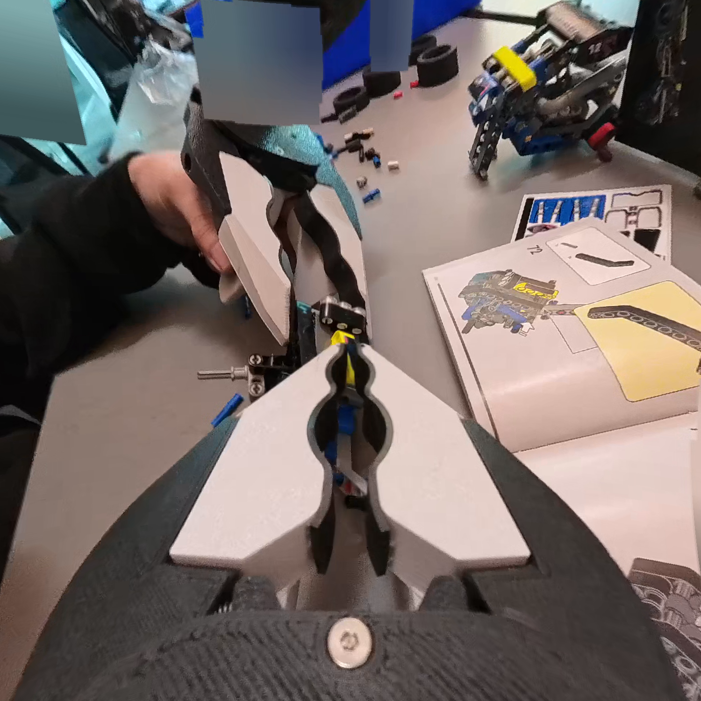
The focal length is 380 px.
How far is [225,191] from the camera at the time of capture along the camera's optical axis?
0.18 m

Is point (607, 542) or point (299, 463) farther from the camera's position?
point (607, 542)

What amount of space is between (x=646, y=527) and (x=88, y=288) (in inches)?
14.63

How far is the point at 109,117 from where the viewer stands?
12.806 ft

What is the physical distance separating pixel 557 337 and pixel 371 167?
267 mm

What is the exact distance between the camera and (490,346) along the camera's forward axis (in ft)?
0.59

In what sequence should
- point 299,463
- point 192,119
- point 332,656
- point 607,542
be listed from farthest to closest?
point 192,119, point 607,542, point 299,463, point 332,656

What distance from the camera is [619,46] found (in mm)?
227

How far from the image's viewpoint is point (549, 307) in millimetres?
185

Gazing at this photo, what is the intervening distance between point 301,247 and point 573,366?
0.546 ft

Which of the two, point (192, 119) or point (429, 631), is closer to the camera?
point (429, 631)

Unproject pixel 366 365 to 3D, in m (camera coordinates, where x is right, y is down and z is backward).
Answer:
(0.005, 0.005, -0.118)

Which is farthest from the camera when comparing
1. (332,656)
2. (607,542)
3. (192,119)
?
(192,119)

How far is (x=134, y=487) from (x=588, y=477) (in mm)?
231

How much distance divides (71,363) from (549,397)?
1.179 ft

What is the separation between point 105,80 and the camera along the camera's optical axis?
9.409 ft

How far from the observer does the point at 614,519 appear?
120 millimetres

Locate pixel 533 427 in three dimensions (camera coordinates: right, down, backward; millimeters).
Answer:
(77, 33, -156)

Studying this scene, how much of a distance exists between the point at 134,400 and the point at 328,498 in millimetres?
244

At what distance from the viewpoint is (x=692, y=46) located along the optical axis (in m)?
0.20

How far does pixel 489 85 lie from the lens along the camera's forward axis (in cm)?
25.6

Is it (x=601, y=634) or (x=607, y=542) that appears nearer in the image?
(x=601, y=634)

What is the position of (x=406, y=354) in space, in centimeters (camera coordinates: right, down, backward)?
(3.2, 0.4, -21.3)
